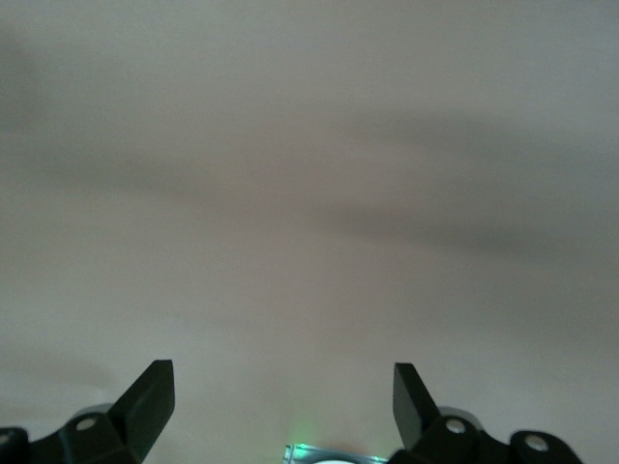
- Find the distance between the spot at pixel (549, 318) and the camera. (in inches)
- 20 inches
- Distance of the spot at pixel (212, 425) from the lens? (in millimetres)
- 653 millimetres
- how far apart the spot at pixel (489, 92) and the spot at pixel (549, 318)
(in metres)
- 0.32 metres
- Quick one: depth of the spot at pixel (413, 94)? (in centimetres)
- 38 centimetres
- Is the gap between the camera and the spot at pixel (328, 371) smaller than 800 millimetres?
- Yes
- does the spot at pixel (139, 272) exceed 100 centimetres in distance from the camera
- No
